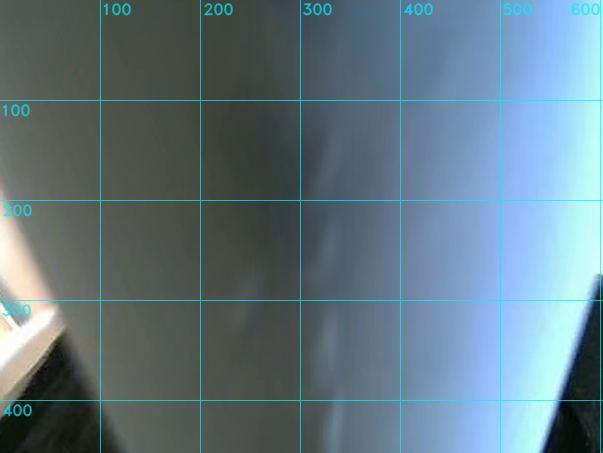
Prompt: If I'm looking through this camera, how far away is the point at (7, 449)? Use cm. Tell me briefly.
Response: Roughly 5.8 cm.

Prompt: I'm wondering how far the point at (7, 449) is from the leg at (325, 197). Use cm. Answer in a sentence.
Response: I'd say 4.1 cm.

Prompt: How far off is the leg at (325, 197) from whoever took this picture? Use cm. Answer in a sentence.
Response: The camera is 5.0 cm from the leg at (325, 197).

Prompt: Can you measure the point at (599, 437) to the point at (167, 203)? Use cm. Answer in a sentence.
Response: They're about 5.0 cm apart.

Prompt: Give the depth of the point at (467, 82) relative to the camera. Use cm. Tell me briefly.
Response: Roughly 5.1 cm.

